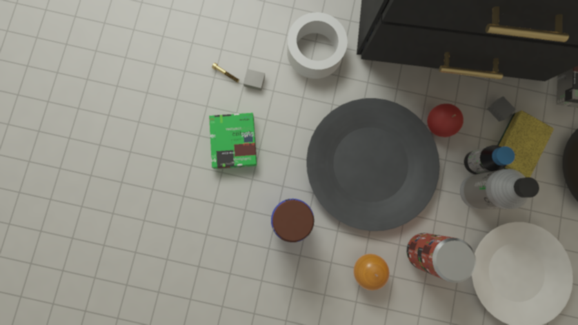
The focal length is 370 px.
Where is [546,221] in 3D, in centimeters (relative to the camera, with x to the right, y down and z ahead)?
(47.5, 10.9, 68.6)

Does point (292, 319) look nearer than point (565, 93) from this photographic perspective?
Yes

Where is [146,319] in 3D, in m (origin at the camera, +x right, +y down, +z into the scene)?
(-0.247, 0.272, 0.645)

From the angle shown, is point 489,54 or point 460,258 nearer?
point 460,258

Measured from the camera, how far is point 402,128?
2.262 feet

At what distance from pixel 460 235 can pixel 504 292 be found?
12.2 cm

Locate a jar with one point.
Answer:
(292, 220)

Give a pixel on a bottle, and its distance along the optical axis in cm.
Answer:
(488, 159), 62.3 cm

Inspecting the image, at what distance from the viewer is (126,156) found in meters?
0.679

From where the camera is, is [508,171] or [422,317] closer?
[508,171]

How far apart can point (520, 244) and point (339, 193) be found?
13.43 inches

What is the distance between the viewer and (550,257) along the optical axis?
2.192 feet

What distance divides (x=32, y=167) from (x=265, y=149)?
0.421m

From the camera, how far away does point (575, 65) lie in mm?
634

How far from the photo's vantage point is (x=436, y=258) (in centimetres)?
55.1

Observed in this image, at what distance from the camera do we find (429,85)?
28.05 inches

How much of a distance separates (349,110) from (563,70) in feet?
1.249

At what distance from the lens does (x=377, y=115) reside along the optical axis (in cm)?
69.0

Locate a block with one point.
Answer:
[254,79]

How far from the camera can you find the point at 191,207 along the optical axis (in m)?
0.671
